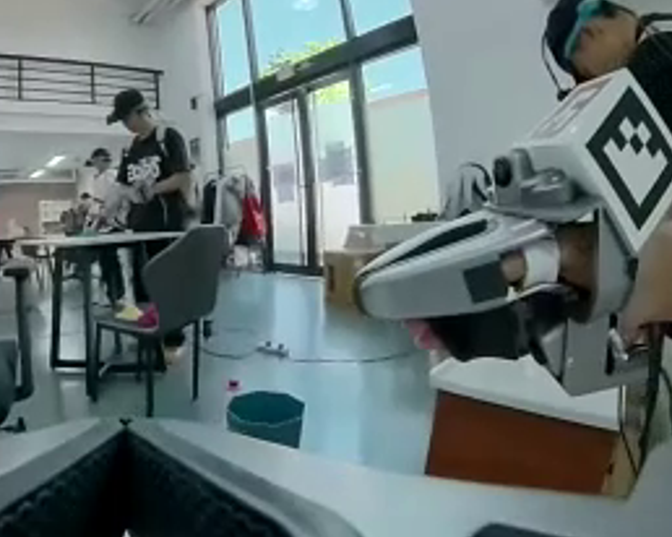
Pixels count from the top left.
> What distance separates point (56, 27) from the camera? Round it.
It's about 389 cm away.
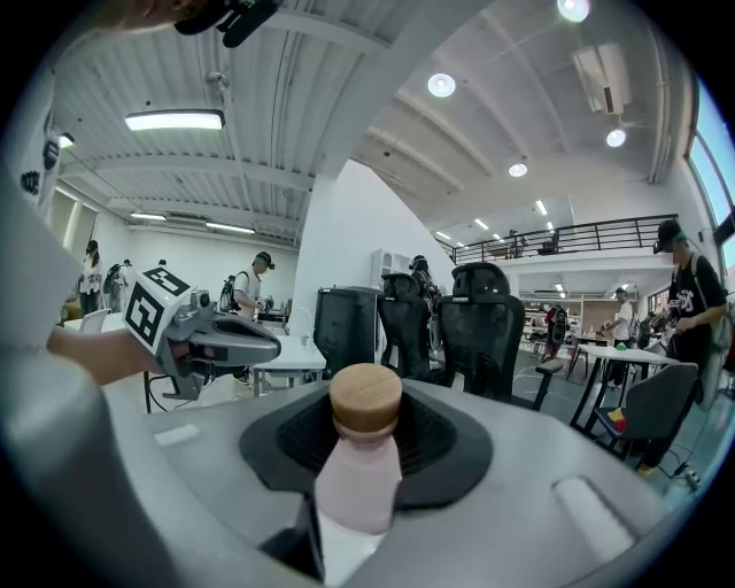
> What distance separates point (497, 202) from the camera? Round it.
It's about 435 cm away.
